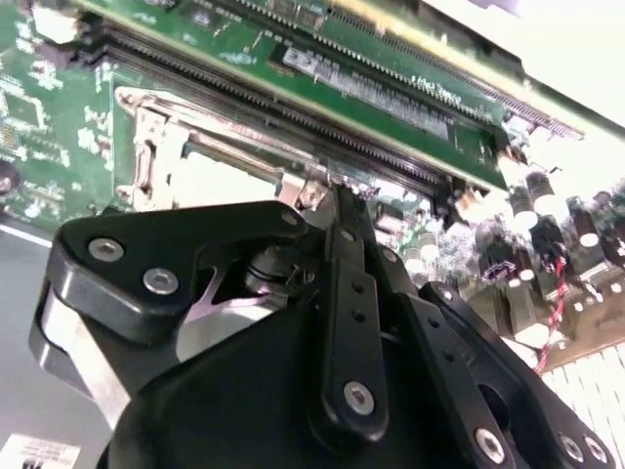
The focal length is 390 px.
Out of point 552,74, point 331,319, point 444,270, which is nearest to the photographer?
point 552,74

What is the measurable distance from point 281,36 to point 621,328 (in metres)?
0.165

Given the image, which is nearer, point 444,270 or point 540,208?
point 540,208

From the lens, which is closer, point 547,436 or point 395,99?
point 547,436

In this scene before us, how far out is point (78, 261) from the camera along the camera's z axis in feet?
0.222

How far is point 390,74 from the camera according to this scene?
12.4 cm

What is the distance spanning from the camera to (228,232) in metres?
0.095

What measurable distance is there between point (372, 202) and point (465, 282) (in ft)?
0.237

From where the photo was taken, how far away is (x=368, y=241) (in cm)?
12.7

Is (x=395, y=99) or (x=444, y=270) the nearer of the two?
(x=395, y=99)

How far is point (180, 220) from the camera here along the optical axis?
0.298ft

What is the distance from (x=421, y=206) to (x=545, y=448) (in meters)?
0.102

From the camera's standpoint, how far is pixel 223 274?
0.102m

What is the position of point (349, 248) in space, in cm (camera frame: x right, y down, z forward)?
(1.1, 0.5, 11.4)

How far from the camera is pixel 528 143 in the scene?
133 mm

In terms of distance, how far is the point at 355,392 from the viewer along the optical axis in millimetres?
64

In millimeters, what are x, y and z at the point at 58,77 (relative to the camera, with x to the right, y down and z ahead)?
(-97, -59, 146)

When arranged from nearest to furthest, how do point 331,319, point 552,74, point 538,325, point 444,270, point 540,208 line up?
point 552,74, point 331,319, point 540,208, point 538,325, point 444,270

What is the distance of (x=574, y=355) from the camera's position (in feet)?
0.538

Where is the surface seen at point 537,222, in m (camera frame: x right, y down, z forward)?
(0.093, -0.004, 0.158)

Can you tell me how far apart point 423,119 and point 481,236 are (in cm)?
7.8

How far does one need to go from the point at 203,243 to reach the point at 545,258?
0.134m

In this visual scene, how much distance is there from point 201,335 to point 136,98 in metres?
0.140
